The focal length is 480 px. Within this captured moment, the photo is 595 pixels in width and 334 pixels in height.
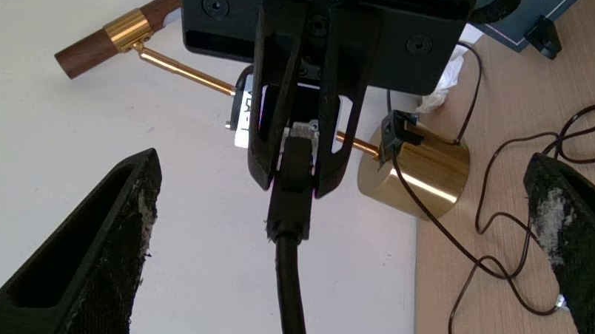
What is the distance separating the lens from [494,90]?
627 mm

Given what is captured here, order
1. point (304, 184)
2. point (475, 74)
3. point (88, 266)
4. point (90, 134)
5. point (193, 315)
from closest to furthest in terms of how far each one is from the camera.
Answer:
point (88, 266) → point (304, 184) → point (193, 315) → point (90, 134) → point (475, 74)

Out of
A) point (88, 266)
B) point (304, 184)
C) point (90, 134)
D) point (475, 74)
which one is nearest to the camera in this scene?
point (88, 266)

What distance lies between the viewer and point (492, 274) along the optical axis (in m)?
0.47

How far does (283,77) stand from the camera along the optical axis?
168mm

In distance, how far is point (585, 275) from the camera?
0.237 feet

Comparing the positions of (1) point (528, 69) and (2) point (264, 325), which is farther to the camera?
(1) point (528, 69)

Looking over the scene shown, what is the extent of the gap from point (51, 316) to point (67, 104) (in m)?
0.59

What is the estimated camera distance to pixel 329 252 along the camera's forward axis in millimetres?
595

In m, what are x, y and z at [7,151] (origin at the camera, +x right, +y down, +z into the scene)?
(-0.310, -0.017, 0.521)

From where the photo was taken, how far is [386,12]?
7.38 inches

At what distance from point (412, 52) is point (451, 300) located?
399mm

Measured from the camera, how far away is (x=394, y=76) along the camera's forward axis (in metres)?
0.21

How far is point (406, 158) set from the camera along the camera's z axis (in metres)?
0.59

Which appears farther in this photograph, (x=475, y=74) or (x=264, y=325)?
(x=475, y=74)

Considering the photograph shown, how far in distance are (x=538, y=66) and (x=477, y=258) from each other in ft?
0.79

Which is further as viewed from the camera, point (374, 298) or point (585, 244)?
point (374, 298)

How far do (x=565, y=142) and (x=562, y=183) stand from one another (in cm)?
44.9

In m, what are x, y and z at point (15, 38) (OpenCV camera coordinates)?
(-0.348, -0.159, 0.605)

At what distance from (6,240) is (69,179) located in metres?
0.09

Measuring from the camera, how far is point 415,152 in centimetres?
59.1

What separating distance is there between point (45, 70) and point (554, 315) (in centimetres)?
61.2

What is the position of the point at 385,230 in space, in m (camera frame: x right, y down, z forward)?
(0.122, 0.086, 0.650)
